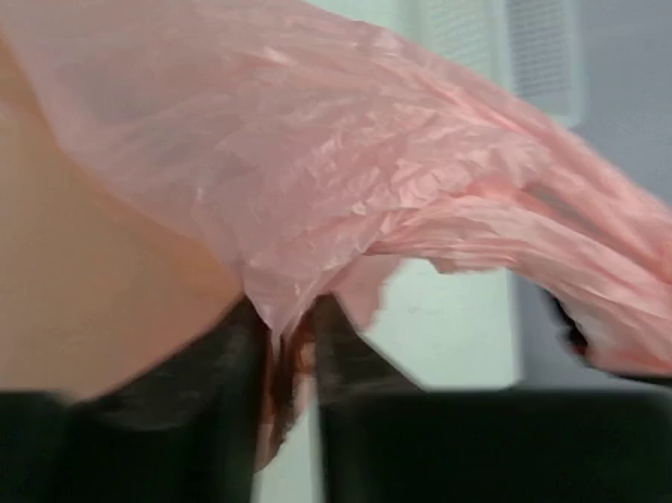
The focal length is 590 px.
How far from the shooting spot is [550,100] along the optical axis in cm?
79.3

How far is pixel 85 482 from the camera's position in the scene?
0.137ft

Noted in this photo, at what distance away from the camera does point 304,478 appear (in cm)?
47.2

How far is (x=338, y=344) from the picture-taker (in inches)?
4.05

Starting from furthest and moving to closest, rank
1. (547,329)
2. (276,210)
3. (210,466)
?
(547,329) > (276,210) > (210,466)

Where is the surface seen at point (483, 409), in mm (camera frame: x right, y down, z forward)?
(9, 9, 35)

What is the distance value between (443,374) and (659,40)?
1.633 ft

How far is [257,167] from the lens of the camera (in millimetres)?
141

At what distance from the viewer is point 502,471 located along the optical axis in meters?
0.033

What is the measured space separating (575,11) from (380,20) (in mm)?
335

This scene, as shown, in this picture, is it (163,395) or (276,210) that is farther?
(276,210)

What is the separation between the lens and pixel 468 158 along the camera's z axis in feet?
0.513

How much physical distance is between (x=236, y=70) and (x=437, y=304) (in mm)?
525

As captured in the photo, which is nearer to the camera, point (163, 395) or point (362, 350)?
point (163, 395)

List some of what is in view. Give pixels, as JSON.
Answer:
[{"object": "thin film", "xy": [294, 185]}]

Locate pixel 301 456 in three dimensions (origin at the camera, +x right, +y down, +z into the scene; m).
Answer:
(-0.028, 0.163, 0.470)

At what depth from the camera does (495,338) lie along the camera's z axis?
77.3 cm

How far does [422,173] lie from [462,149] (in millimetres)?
17
